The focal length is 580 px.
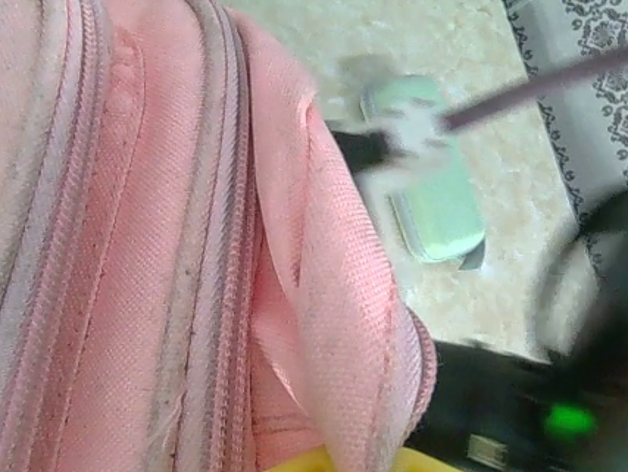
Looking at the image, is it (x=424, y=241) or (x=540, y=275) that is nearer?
(x=424, y=241)

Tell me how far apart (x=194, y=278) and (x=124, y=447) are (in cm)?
3.2

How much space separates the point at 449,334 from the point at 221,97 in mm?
464

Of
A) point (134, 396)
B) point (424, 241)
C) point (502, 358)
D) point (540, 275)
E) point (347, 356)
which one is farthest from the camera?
point (540, 275)

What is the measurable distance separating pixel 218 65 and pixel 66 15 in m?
0.030

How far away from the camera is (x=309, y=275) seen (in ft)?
0.284

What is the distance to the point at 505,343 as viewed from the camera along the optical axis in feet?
1.880

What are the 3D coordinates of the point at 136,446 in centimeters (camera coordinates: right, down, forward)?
(-3.1, 3.7, 10.1)

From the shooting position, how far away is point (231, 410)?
102 mm

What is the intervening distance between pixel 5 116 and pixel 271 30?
443 millimetres

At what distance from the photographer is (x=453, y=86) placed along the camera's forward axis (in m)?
0.639

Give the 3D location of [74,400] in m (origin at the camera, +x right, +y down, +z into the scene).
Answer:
(-0.042, 0.029, 0.105)

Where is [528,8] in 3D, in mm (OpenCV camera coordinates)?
(295, -313, 784)

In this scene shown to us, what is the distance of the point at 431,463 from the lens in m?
0.081

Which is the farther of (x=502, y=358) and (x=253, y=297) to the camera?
(x=502, y=358)

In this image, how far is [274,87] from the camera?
0.108 m

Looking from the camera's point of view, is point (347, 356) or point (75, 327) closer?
point (347, 356)

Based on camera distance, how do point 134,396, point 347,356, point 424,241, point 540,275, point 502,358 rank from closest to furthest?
point 347,356 < point 134,396 < point 502,358 < point 424,241 < point 540,275

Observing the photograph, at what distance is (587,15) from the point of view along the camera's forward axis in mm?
722

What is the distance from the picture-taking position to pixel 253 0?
52.6 cm

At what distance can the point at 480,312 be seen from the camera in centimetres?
56.6

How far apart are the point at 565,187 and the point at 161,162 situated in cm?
75.3
